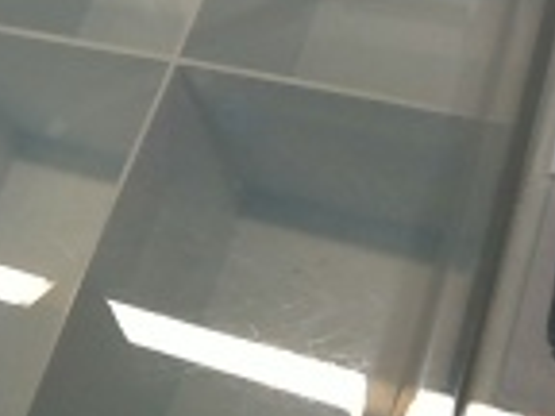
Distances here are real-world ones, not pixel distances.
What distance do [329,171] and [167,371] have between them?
0.166 ft

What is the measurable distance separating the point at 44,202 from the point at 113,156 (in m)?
0.02

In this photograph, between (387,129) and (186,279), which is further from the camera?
(186,279)

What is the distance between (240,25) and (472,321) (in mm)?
83

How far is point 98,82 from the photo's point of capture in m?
0.16

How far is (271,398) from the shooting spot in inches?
6.61

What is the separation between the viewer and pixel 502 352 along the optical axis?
0.09 meters

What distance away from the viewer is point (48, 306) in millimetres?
184

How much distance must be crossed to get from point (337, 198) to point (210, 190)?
0.03 m

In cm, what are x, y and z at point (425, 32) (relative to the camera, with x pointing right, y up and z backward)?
(3.3, 4.0, -19.3)

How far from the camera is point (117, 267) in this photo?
0.454ft

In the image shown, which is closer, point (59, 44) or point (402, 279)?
point (59, 44)

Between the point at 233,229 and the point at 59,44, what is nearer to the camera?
the point at 59,44

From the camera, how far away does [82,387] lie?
0.444ft

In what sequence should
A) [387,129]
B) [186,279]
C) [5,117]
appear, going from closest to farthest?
[387,129] < [186,279] < [5,117]

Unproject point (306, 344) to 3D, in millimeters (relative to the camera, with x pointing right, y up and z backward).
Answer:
(5, -27, -171)

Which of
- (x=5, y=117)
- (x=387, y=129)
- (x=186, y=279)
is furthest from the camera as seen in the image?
(x=5, y=117)

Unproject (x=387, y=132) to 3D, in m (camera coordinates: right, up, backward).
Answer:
(0.018, 0.013, -0.142)

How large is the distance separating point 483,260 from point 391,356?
2.99 inches

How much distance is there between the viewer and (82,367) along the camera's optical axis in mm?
134

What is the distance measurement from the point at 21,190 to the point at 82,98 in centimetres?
4.1

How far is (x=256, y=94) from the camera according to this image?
0.14 m

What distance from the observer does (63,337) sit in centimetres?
12.7
